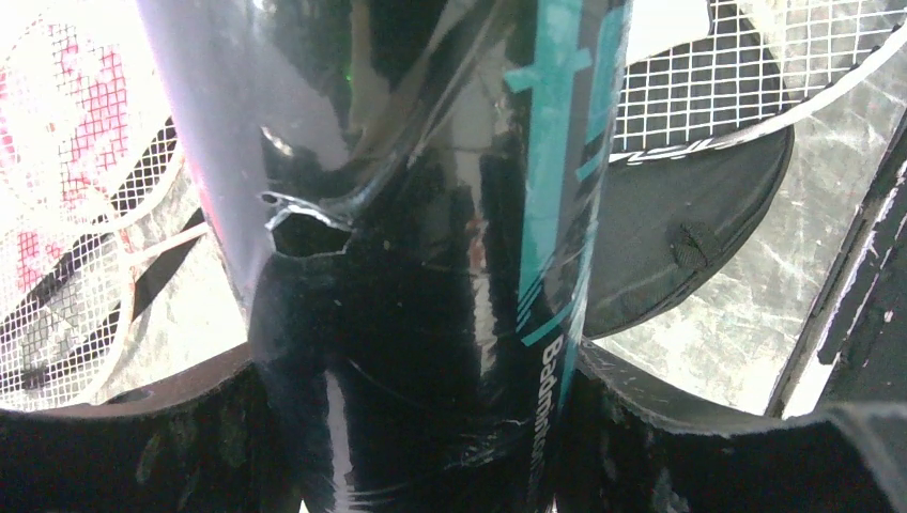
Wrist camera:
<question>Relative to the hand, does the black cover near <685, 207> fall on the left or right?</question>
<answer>right</answer>
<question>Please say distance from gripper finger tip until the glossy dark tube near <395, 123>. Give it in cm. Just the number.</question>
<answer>10.6</answer>
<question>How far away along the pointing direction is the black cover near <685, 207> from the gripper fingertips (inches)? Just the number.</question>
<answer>3.3</answer>
